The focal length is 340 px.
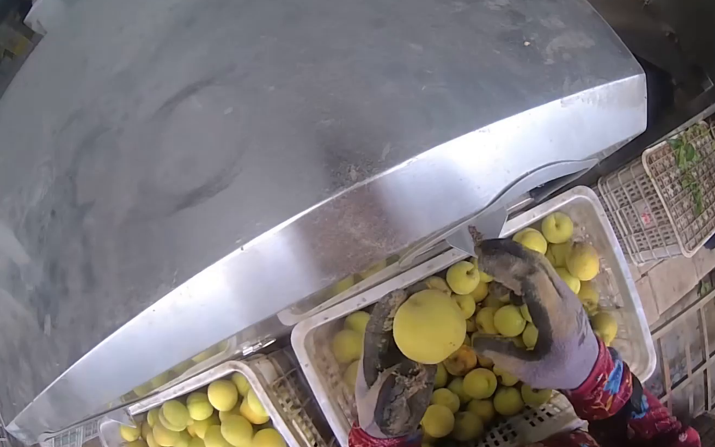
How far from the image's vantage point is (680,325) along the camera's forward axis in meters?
1.002

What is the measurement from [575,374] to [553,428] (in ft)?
0.954

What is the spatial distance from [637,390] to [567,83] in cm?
30.3

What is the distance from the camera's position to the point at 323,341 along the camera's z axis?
55.1 cm

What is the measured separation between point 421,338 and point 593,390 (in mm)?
170

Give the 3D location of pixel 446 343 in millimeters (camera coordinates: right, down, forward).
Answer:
(70, 95, 247)

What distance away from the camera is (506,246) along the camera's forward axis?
0.837 ft

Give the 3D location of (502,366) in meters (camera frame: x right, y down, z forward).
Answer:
(0.117, 0.115, 0.237)

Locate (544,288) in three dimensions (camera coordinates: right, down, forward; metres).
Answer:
(0.139, 0.046, 0.217)

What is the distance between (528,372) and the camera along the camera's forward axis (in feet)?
0.734

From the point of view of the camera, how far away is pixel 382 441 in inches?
10.78

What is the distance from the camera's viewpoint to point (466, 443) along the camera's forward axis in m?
0.491

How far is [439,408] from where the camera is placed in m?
0.472

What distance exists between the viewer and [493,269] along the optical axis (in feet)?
0.774

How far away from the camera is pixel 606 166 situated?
104.5cm
